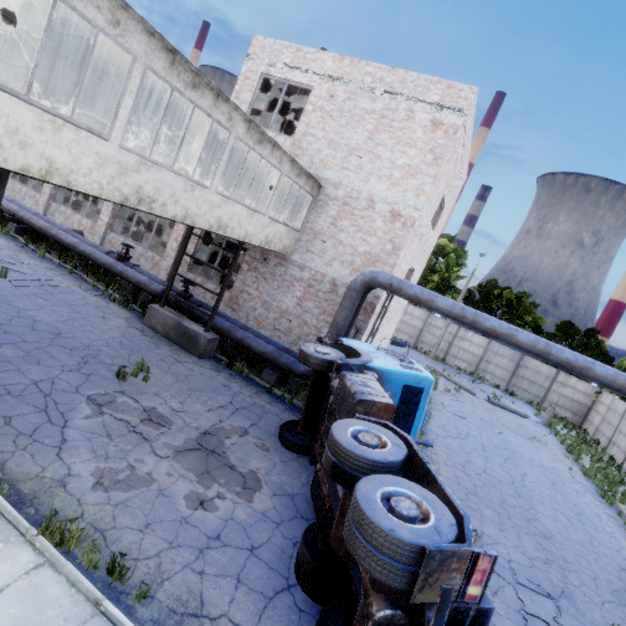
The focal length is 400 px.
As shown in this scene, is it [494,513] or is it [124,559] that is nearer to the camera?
[124,559]

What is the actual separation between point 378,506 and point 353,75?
15601mm

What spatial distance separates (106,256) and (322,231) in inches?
375

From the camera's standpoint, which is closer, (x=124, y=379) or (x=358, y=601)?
(x=358, y=601)

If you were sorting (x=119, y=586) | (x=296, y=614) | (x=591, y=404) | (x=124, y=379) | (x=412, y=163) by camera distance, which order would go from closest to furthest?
1. (x=119, y=586)
2. (x=296, y=614)
3. (x=124, y=379)
4. (x=412, y=163)
5. (x=591, y=404)

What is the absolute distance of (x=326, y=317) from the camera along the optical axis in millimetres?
15878

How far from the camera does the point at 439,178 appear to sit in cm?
1502

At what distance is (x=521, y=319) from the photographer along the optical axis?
40.3 m

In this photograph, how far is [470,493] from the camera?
13.1 metres

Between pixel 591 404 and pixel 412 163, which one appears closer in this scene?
pixel 412 163

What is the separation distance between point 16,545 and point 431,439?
1431cm

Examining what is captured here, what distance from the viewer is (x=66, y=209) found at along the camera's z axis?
2035 centimetres

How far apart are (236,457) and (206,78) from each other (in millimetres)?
8461

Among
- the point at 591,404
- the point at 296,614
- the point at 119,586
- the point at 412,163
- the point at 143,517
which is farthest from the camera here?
the point at 591,404

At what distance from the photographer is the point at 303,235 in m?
16.1

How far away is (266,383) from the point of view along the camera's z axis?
14.3 m

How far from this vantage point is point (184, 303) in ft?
50.9

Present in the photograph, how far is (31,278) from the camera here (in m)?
14.1

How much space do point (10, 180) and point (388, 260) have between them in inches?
862

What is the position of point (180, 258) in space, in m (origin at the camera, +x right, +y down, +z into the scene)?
(-4.97, -2.05, 14.60)

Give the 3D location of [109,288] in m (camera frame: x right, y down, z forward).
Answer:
(-8.66, -1.07, 16.52)

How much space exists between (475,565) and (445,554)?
445 mm

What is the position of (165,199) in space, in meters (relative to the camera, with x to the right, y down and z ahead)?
(-3.30, -2.56, 8.68)
